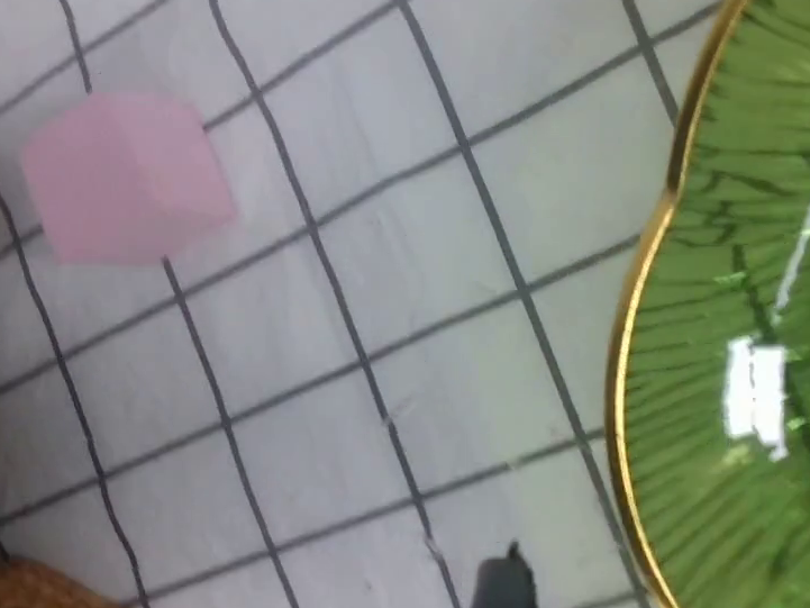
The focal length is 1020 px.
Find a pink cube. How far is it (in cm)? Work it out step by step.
Location: (119, 161)
Edges: (38, 211), (210, 144)
Size in the image = √((210 − 38)² + (211 − 144)²) = 185 px
Physical size ≈ 5.0 cm
Distance = focal length × physical size ÷ size in the image = 1020 × 5.0 ÷ 185 = 27.6 cm
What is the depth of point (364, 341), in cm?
27.4
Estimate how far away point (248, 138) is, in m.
0.284
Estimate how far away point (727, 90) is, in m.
0.189
